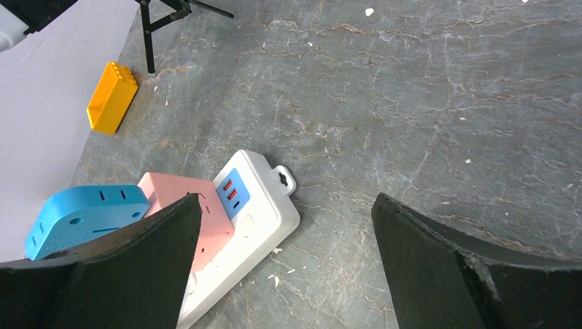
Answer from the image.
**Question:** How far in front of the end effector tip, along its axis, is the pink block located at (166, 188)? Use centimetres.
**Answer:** 4.4

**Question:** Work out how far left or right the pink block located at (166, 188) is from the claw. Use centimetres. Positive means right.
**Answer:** -8.9

